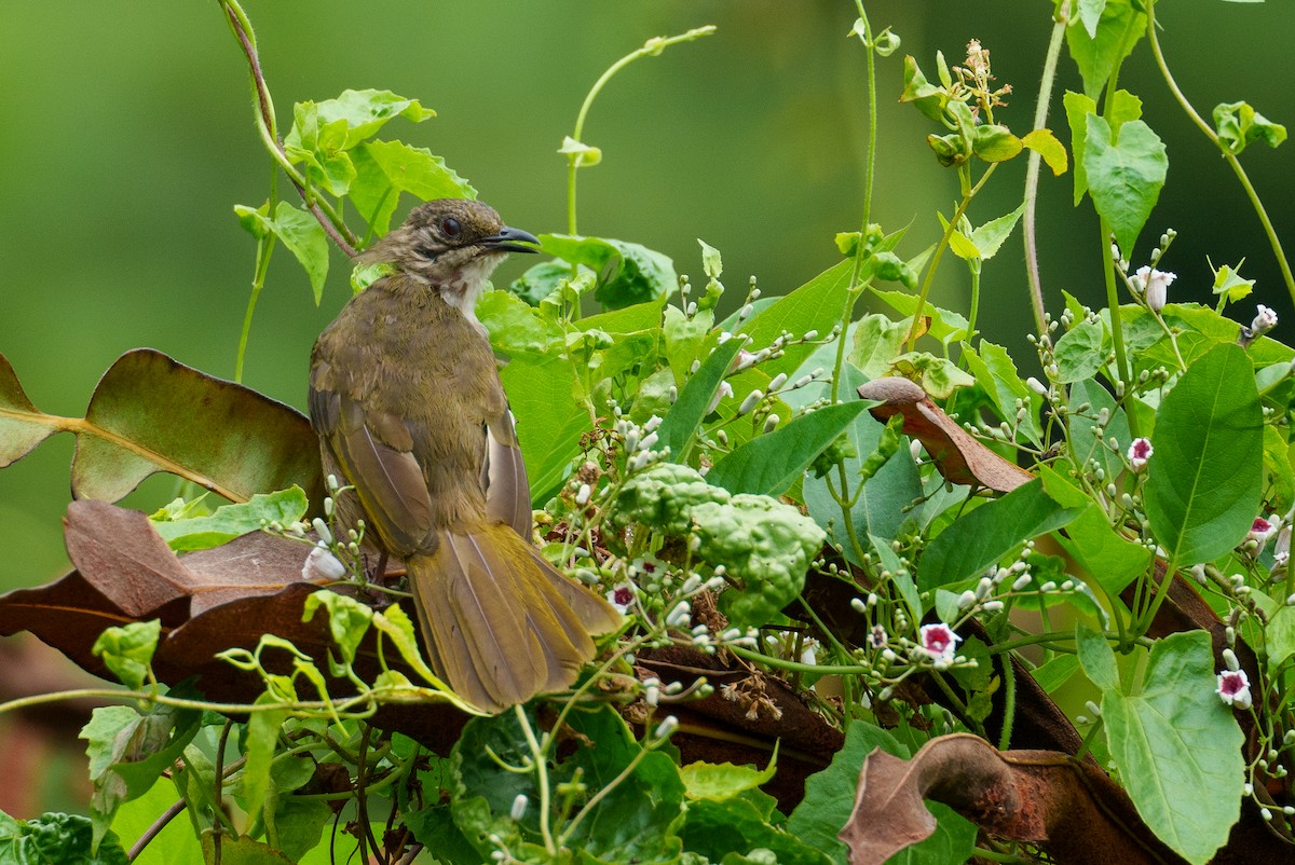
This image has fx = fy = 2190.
distance from camera to point [971, 715] (cm): 58.5
depth of the bird (cm): 74.1
depth offset the green leaf near [190, 434] relative to point [43, 602] (cm): 8.9
point [1153, 721] depth value (cm): 55.2
distance camera to point [1121, 384] (cm): 61.8
